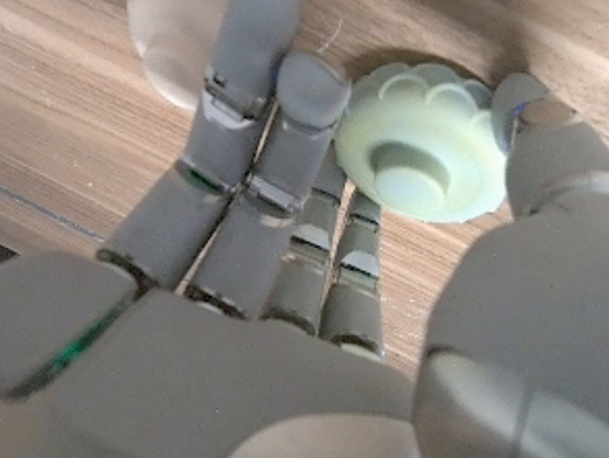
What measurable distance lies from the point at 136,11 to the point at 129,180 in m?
0.169

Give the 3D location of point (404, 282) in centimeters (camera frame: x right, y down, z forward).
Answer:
(5.8, 2.8, 26.7)

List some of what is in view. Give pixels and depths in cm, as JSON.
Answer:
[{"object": "pale green disk", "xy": [418, 150], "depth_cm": 13.6}]

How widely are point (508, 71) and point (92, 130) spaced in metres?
0.232

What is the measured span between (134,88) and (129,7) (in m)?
0.072

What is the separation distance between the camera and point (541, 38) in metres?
0.121

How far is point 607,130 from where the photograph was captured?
134 mm

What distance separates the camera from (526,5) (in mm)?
116

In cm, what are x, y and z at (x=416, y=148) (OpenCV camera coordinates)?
(3.4, -2.2, 13.6)

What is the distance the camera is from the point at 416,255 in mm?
236

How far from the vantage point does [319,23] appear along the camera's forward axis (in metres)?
0.148

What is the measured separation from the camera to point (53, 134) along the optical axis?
301mm

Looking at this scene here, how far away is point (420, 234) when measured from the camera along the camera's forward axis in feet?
0.724

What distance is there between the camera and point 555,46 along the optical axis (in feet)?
0.398
